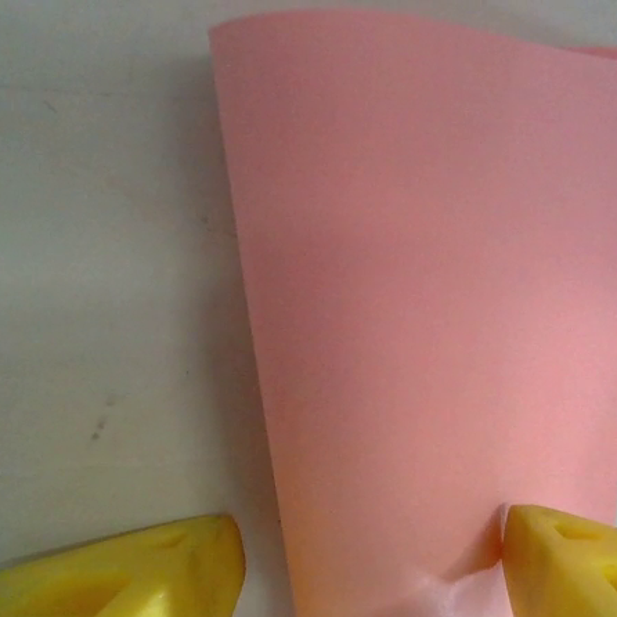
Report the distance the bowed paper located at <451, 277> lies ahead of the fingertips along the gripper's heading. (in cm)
About 1.1 centimeters.
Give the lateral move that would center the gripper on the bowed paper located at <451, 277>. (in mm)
Right 14 millimeters.
